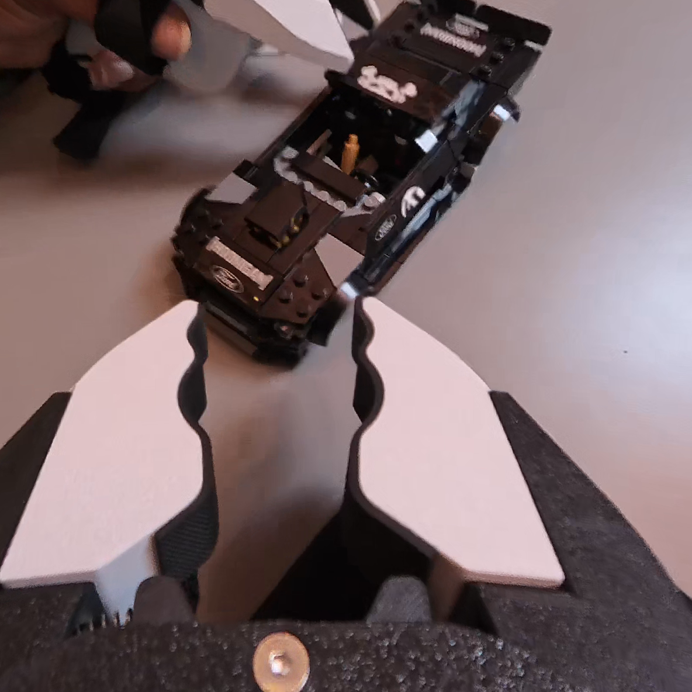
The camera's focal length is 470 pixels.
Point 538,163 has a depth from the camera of 20.7 cm.
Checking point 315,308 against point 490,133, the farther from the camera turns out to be point 490,133.
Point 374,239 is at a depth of 16.9 cm.
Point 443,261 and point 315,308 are 6.2 cm apart.
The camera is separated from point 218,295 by 17.0 cm.
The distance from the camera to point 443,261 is 19.3 cm.
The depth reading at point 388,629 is 5.4 cm.
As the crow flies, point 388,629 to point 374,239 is 13.4 cm.
